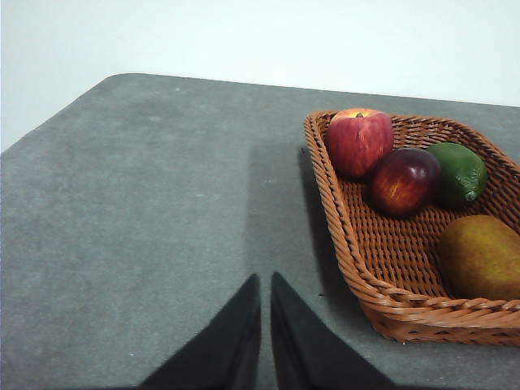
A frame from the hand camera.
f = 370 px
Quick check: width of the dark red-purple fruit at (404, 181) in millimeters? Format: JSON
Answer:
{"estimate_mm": 56}
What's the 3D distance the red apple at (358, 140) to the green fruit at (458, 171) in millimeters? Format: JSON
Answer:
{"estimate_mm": 94}
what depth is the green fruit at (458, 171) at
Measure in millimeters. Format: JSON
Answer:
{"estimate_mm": 340}
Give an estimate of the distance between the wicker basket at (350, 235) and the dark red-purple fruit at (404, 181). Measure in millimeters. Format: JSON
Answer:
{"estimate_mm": 113}
